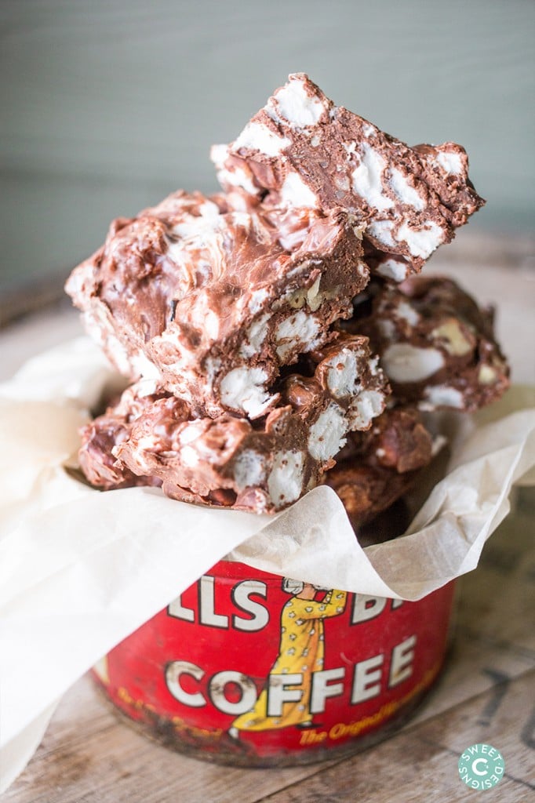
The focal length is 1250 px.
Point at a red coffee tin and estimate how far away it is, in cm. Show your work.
Location: (276, 666)
Edge pixels: (100, 681), (445, 652)
Size in pixels = sqrt((445 - 100)^2 + (681 - 652)^2) = 346 px
Actual size ≈ 12.7 cm
Depth = focal length * actual size / size in pixels = 1250 * 12.7 / 346 = 45.9 cm
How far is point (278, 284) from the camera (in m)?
0.393
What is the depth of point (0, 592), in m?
0.417
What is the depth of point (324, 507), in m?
0.420
